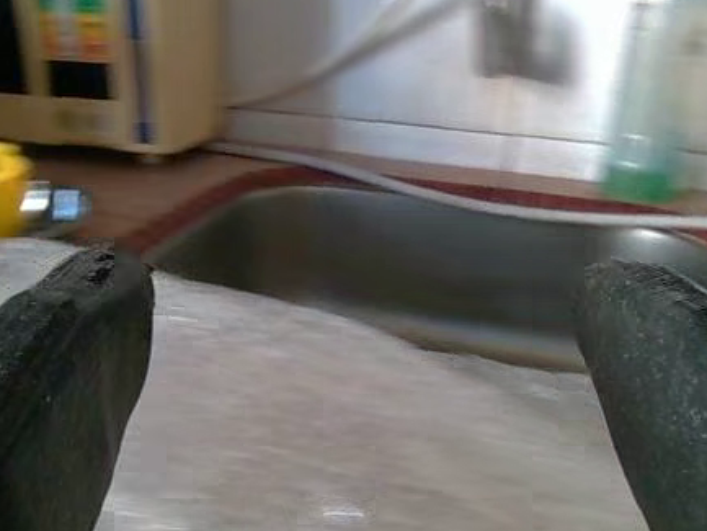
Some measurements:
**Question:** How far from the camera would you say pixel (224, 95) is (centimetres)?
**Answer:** About 70.5 cm from the camera.

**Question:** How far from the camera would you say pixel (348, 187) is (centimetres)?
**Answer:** About 61.3 cm from the camera.

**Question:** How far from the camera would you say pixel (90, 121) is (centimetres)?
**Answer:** About 57.3 cm from the camera.

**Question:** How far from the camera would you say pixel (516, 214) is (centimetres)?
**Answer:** About 56.9 cm from the camera.

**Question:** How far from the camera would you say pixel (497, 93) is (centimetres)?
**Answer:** About 63.5 cm from the camera.

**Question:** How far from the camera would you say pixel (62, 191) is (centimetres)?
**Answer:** About 42.0 cm from the camera.

